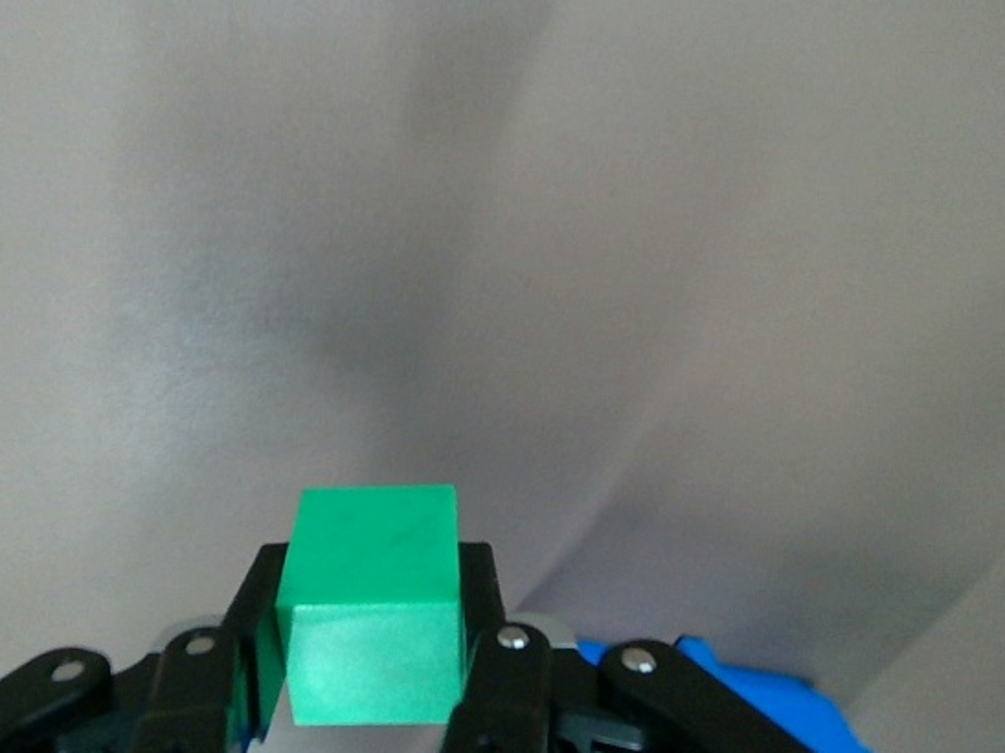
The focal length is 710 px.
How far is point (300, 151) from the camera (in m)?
0.26
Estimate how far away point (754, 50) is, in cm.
25.8
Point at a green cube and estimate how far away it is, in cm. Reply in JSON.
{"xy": [370, 592], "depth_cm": 13.2}
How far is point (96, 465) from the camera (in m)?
0.31
